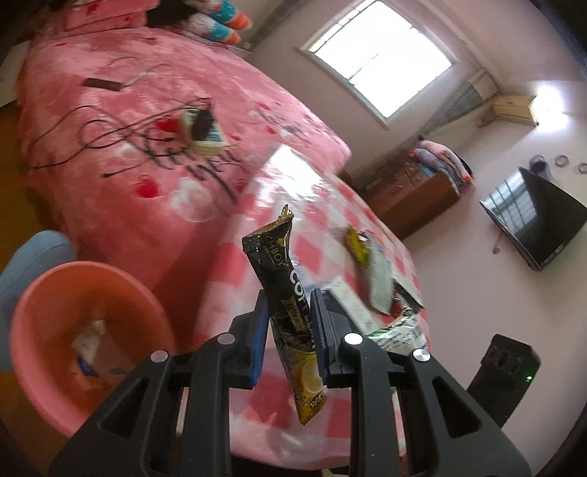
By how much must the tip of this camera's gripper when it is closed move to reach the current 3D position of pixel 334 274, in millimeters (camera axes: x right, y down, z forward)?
(74, 24, 240)

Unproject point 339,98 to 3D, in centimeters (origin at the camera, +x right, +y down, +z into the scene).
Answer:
(58.5, -168.0, 224.4)

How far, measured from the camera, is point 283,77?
2254mm

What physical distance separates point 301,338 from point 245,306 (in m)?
0.114

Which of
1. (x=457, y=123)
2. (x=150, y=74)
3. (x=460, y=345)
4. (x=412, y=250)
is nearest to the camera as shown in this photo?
(x=150, y=74)

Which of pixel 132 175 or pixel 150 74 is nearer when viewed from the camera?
pixel 132 175

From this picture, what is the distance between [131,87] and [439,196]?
6.279ft

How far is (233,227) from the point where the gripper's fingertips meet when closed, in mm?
170

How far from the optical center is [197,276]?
31.1 centimetres

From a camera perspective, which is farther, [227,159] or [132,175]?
[227,159]

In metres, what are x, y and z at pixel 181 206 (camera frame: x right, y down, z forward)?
(-0.187, -0.058, 0.353)

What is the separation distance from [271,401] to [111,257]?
305mm

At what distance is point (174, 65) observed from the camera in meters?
0.656

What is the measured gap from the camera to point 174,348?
0.214 meters

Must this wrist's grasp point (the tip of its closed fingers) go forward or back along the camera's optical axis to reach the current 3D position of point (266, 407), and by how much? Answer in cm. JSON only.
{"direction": "forward", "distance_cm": 4.4}

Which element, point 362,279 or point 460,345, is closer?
point 362,279

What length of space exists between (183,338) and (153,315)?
2.32 inches

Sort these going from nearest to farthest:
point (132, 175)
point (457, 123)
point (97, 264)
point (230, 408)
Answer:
point (230, 408) → point (97, 264) → point (132, 175) → point (457, 123)

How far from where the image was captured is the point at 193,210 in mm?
370

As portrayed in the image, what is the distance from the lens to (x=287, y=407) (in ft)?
0.610

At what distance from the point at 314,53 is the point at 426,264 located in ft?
8.825

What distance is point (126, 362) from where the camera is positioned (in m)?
0.237

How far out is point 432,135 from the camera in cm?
200.9

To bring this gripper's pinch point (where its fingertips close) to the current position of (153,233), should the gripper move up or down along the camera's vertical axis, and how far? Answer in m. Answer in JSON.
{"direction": "up", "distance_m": 0.044}

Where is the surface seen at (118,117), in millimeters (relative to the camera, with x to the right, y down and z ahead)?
(-394, -281, 344)

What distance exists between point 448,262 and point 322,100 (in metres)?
2.239

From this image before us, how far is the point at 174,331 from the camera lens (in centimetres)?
26.0
